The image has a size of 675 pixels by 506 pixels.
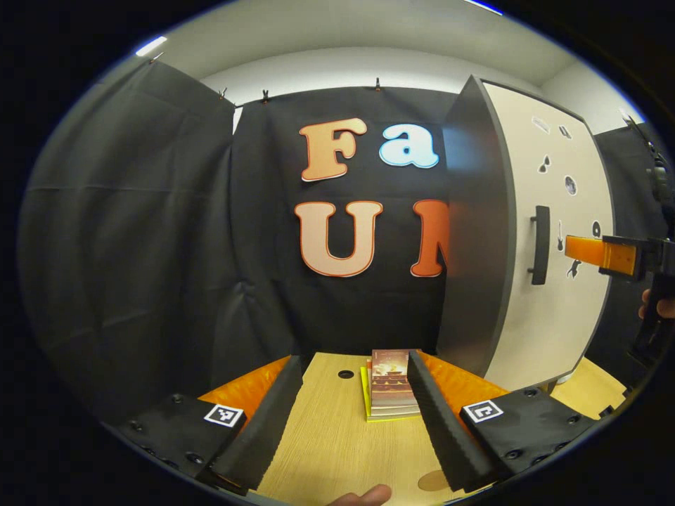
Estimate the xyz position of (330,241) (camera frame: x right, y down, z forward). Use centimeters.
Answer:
(-2.5, -4.9, 83.4)

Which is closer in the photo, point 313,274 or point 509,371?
point 509,371

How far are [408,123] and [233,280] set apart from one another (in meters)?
1.02

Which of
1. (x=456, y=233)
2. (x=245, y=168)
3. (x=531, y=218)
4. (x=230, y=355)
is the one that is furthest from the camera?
(x=245, y=168)

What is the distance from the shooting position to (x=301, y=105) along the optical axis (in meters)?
0.82

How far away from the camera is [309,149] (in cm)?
83.0

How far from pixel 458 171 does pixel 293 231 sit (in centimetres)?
63.2

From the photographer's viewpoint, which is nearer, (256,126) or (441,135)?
(441,135)

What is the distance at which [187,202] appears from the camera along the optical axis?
2.030 ft

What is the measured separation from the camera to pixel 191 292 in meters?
0.62

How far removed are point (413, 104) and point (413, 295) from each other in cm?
94.2

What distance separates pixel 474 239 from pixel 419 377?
1.431 feet

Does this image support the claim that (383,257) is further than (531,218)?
Yes

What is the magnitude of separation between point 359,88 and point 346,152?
443 millimetres

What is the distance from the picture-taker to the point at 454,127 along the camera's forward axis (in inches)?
18.53

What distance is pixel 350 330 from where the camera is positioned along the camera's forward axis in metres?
0.83

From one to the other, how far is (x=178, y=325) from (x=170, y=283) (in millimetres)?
151

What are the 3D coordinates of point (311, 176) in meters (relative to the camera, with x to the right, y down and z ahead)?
(-0.106, -0.343, 0.834)

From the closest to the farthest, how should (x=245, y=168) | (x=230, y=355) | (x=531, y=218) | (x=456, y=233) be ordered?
(x=531, y=218) < (x=456, y=233) < (x=230, y=355) < (x=245, y=168)

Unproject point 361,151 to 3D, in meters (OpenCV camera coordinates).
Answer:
(0.088, -0.459, 0.806)

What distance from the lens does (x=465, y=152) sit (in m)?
0.44

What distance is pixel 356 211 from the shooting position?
0.81m

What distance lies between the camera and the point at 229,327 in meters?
0.74
